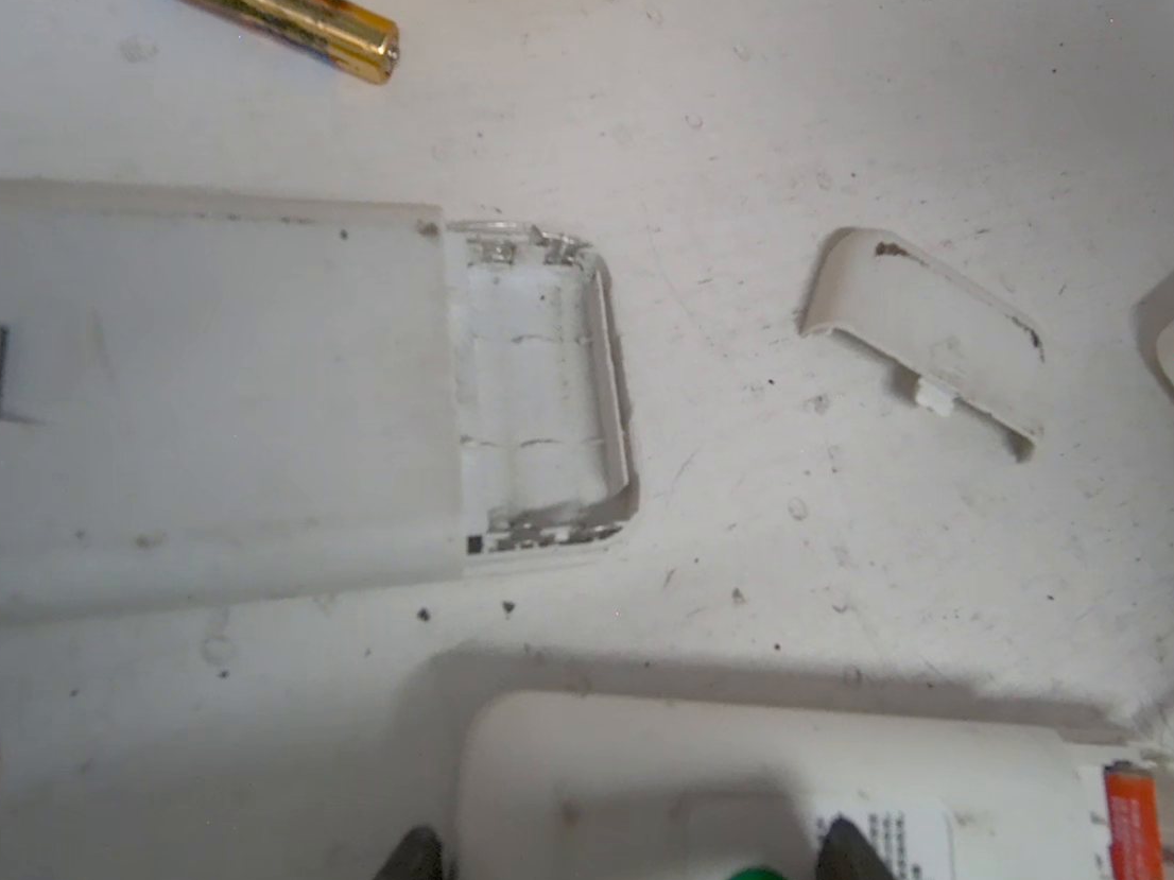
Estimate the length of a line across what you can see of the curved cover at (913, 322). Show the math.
Real size ≈ 5.2 cm
Opposite edges: (816, 263), (1041, 400)
Size in pixels = √((1041 − 816)² + (400 − 263)²) = 263 px
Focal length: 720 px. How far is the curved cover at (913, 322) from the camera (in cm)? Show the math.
Distance from the camera = focal length × real size / size in pixels = 720 × 5.2 / 263 = 14.2 cm
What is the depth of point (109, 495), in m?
0.088
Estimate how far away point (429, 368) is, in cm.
10.4
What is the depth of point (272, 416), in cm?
9.6
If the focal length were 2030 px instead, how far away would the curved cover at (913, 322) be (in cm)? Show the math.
Distance from the camera = focal length × real size / size in pixels = 2030 × 5.2 / 263 = 40.1 cm
